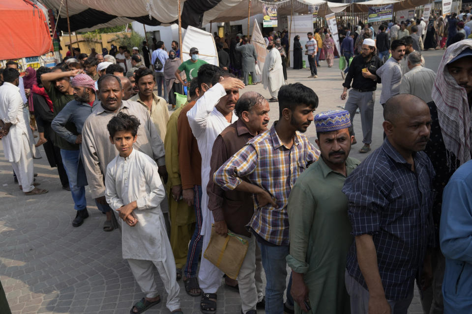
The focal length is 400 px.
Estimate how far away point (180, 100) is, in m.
4.613
